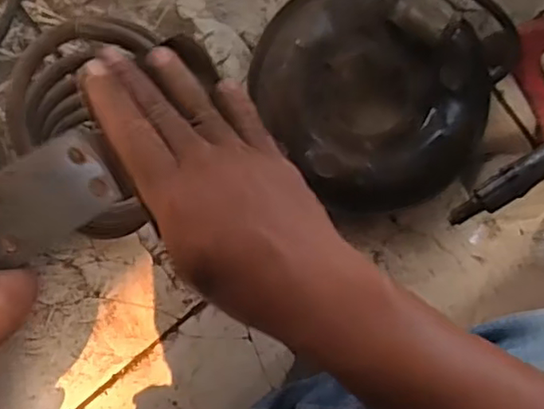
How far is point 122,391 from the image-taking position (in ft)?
2.141

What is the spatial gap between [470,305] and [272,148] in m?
0.548

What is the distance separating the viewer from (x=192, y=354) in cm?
67.8

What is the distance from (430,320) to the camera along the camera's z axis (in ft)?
0.909

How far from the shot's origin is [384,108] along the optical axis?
781 millimetres

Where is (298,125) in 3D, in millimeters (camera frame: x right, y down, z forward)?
(26, -86, 725)

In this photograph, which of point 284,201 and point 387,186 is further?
point 387,186

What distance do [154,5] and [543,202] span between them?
50.9 centimetres

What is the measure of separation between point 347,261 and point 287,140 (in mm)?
460

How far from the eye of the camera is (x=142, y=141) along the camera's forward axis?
0.963 feet

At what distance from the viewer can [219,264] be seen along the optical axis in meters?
0.276

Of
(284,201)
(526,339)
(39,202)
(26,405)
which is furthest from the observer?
(26,405)

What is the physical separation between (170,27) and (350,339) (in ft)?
1.812

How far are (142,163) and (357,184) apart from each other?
45.3cm

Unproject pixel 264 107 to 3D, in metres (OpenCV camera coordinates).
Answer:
(-0.013, -0.109, 0.738)

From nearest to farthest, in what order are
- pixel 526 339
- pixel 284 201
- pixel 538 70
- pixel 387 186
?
pixel 284 201, pixel 526 339, pixel 387 186, pixel 538 70

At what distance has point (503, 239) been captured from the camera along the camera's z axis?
31.59 inches

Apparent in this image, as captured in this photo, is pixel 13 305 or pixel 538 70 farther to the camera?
pixel 538 70

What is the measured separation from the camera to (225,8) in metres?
0.749

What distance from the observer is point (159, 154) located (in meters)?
0.294

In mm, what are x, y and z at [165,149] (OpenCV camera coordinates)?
(-52, -26, 296)

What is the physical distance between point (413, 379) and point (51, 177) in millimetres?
182

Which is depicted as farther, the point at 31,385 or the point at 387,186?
the point at 387,186
